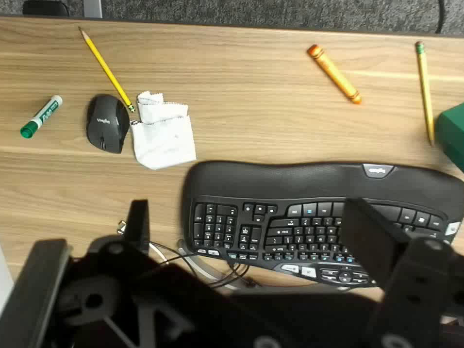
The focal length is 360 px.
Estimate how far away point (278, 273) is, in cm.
74.3
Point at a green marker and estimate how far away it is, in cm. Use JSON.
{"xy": [41, 116], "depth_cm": 51.5}
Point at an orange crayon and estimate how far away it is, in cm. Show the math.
Position in the image: (334, 74)
Opposite edges: (310, 46), (359, 104)
Size in the image = sqrt((359 - 310)**2 + (104 - 46)**2) = 76 px
Real size ~ 11.4 cm
Depth = focal length * real size / size in the image = 360 * 11.4 / 76 = 54.0 cm
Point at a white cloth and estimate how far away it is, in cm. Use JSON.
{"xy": [165, 133], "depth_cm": 59.0}
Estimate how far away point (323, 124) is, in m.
0.557
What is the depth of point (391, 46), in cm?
48.3
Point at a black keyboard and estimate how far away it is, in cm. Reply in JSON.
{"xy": [280, 182], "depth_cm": 59.1}
